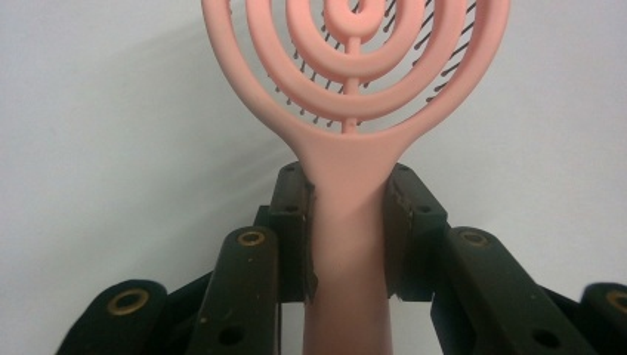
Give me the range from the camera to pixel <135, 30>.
Approximately 20.2cm.
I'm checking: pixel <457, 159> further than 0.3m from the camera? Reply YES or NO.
NO.
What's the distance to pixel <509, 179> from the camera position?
Approximately 17.3cm.
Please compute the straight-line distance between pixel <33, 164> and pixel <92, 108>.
Approximately 4.2cm.
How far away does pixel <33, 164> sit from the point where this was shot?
Approximately 17.1cm.
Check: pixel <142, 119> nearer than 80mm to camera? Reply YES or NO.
NO.
